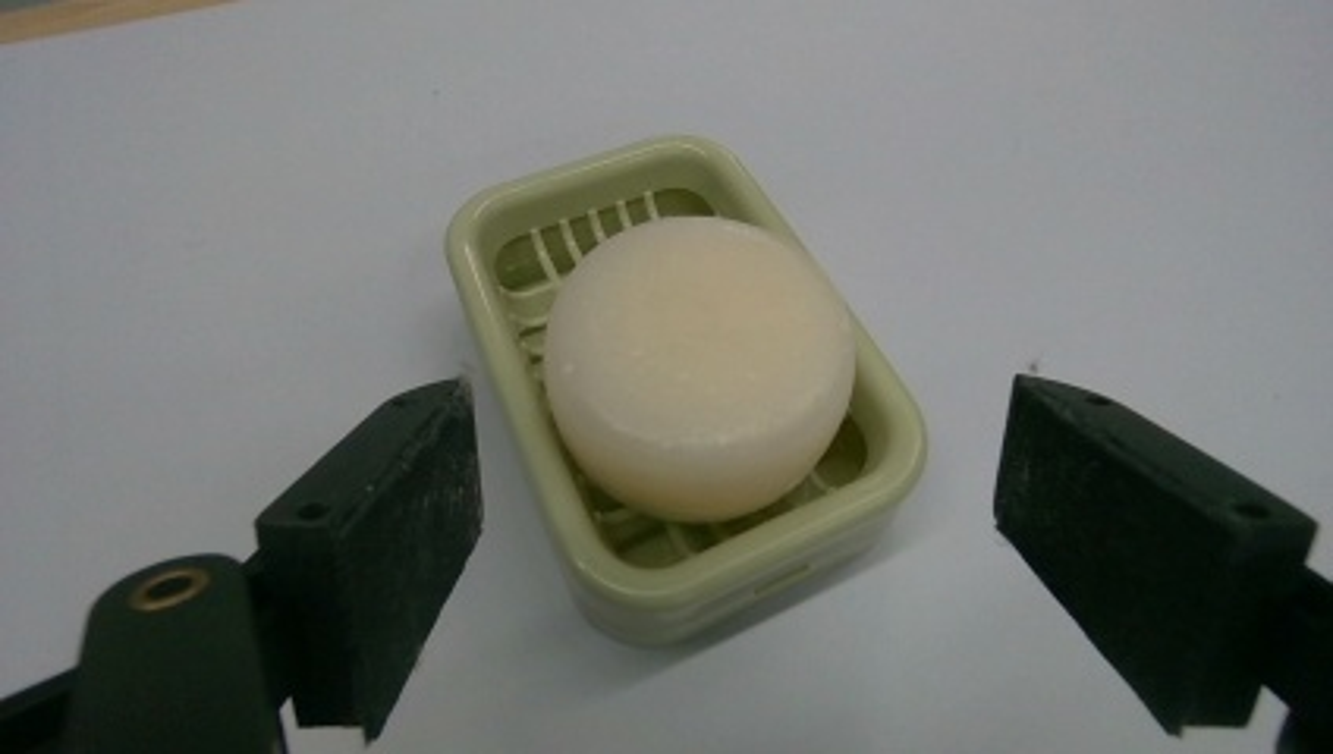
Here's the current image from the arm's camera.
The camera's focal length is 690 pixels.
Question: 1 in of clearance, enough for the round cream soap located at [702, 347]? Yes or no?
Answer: no

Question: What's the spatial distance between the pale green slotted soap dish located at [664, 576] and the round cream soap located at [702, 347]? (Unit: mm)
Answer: 46 mm

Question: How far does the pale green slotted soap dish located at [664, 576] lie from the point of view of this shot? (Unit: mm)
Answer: 133 mm

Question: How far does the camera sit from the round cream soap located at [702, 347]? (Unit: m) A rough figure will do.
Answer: 0.14 m

